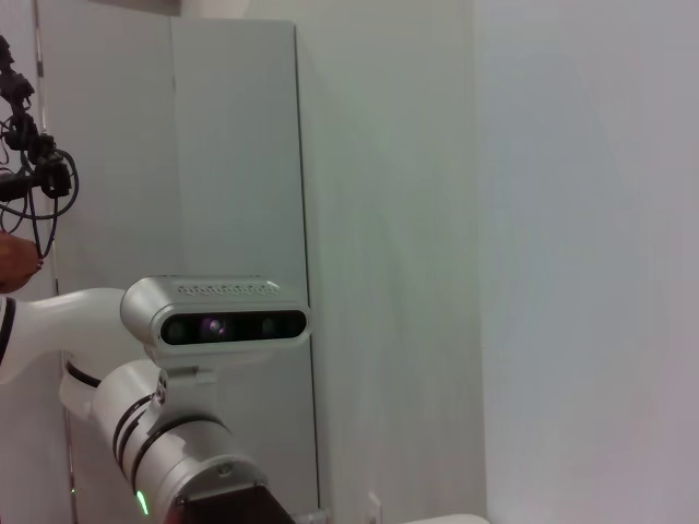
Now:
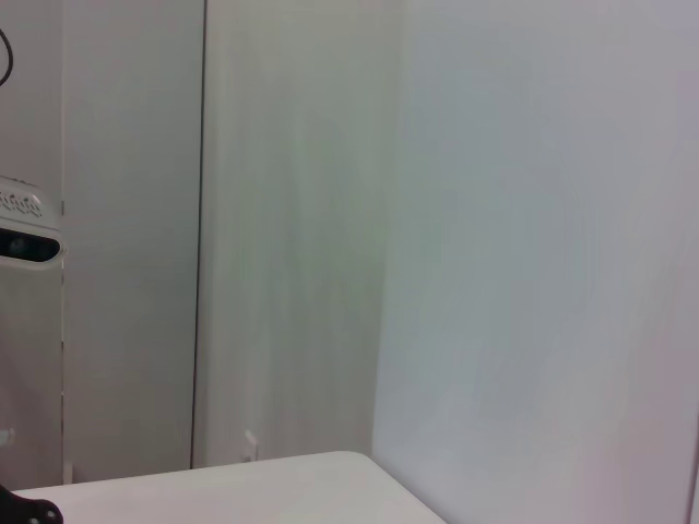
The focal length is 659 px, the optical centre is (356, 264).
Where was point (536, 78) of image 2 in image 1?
[599, 169]
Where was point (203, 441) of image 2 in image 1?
[329, 501]
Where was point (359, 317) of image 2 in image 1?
[465, 379]
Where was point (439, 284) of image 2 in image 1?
[534, 353]
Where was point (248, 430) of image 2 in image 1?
[371, 490]
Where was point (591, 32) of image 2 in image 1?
[642, 130]
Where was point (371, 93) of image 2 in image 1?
[457, 172]
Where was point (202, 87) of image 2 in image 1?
[303, 170]
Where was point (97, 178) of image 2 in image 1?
[218, 262]
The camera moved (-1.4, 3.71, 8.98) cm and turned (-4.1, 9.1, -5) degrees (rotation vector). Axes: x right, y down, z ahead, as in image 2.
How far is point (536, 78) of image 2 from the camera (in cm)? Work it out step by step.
Same point in image 1: (599, 169)
Lens distortion: small
Corrected for the turn = (599, 169) rotated by (4.1, -9.1, 5) degrees = (497, 142)
Disparity in y = 142 - 78 = 64 px
Pixels from centre = 142 - 264 = -122 px
Depth = (focal length × move down - pixels from centre × move ahead) / disparity = (659 × 3.71 - (-122) × 8.98) / 64 = (2444.89 - (-1095.56)) / 64 = 3540.45 / 64 = 55.3 cm
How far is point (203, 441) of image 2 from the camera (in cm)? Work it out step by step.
Same point in image 1: (329, 501)
Lens distortion: small
Corrected for the turn = (329, 501) rotated by (4.1, -9.1, 5) degrees = (206, 446)
Disparity in y = 446 - 441 = 5 px, too small to triangulate
Depth by eye ≈ 188.5 cm
